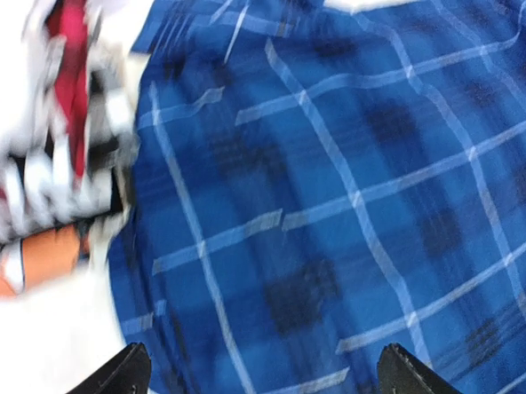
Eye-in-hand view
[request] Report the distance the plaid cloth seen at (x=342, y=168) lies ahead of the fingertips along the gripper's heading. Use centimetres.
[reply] 17 cm.
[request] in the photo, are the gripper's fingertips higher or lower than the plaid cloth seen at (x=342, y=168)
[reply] Lower.
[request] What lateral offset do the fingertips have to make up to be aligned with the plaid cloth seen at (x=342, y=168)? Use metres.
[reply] Right by 0.06 m.
